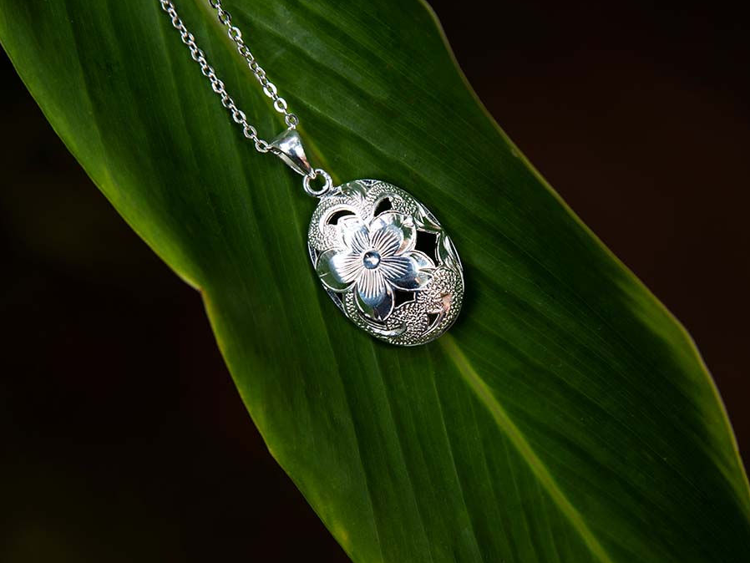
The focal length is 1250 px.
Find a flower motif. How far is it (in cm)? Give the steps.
Position in the image: (375, 261)
Edges: (319, 276), (420, 251)
Span in pixels = √((420 − 319)² + (276 − 251)²) = 104 px
Actual span ≈ 1.3 cm
Depth = focal length × actual span / span in pixels = 1250 × 1.3 / 104 = 15.6 cm
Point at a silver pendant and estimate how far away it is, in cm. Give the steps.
Position in the image: (379, 255)
Edges: (281, 136), (444, 332)
Span in pixels = √((444 − 281)² + (332 − 136)²) = 255 px
Actual span ≈ 3.2 cm
Depth = focal length × actual span / span in pixels = 1250 × 3.2 / 255 = 15.7 cm
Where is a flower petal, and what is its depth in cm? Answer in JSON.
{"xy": [407, 271], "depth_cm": 15.8}
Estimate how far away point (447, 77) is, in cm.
15.8
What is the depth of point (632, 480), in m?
0.153
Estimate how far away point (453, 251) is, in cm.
15.7
